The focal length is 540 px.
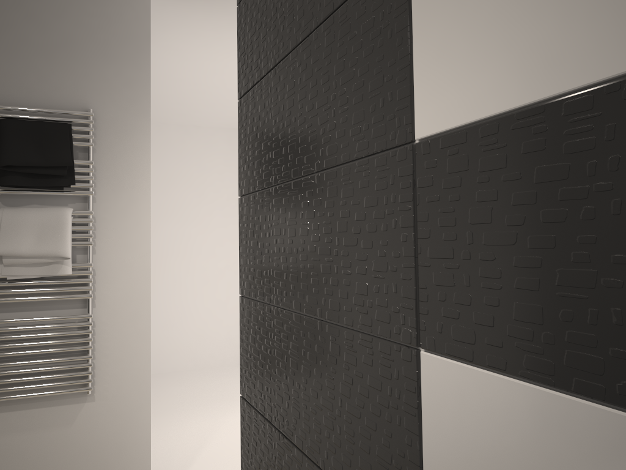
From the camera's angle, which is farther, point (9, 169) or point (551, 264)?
point (9, 169)

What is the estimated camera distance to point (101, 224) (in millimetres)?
2502

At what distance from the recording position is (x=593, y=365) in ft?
1.57

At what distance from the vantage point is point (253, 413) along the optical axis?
1.42 meters

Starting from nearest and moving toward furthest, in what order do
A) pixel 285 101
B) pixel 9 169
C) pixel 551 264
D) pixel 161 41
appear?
pixel 551 264 < pixel 285 101 < pixel 9 169 < pixel 161 41

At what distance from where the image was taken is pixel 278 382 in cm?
124

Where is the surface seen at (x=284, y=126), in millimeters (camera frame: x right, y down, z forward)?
(-64, -203, 1211)

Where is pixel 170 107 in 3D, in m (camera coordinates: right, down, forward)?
(-1.30, -1.00, 4.94)

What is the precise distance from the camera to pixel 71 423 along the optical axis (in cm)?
241

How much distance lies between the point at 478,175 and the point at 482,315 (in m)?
0.16

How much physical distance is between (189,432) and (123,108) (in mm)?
2290

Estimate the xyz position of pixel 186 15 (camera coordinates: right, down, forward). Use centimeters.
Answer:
(-69, -111, 297)

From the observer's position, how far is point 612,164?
46cm

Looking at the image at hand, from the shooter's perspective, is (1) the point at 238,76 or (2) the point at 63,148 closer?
(1) the point at 238,76

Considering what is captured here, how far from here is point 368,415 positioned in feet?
2.80

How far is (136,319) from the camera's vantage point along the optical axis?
2540 mm

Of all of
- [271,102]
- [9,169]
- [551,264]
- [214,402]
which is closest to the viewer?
[551,264]

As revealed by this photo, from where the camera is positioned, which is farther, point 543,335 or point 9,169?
point 9,169

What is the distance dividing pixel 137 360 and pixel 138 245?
537 mm

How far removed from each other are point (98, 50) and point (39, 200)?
75cm

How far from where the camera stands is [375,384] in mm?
832

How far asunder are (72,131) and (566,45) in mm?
2387

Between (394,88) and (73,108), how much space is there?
6.91ft
